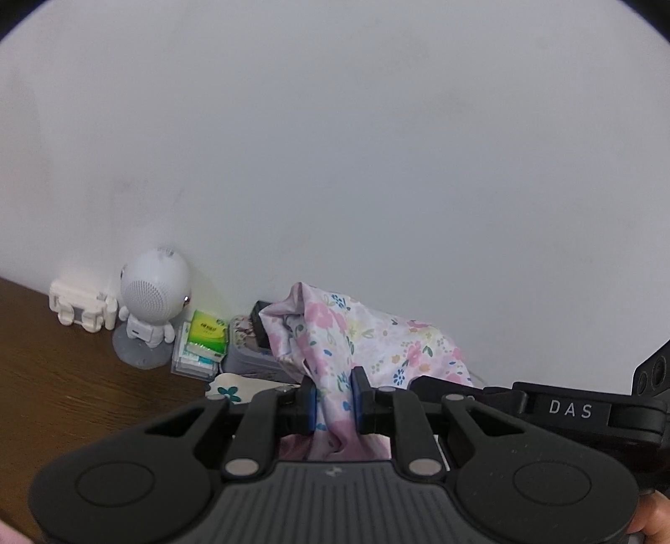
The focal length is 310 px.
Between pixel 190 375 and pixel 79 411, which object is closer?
pixel 79 411

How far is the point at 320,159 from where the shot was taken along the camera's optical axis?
0.32 m

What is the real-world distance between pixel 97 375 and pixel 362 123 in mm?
404

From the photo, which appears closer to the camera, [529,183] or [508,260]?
[529,183]

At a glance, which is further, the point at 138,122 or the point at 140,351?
the point at 140,351

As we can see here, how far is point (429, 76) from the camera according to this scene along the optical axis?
11.17 inches

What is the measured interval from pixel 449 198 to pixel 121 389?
1.528ft

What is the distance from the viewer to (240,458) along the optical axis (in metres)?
0.06

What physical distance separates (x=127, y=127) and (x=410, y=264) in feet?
1.33

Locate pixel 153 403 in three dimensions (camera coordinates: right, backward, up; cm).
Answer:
(-19.4, -27.9, -10.8)

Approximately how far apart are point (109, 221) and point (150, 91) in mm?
156

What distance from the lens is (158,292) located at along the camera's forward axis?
0.925 ft

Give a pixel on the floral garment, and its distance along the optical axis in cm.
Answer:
[356, 335], 16.4 cm

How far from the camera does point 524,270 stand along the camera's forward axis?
51.1 cm

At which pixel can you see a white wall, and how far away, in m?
(335, 147), 0.316 m

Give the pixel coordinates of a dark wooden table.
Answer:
(63, 377)

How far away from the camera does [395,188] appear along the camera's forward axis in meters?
0.36

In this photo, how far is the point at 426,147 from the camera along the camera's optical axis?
0.34 m

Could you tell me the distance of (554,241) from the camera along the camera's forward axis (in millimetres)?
490

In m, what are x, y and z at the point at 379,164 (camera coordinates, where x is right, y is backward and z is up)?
(0.053, -0.340, 0.163)
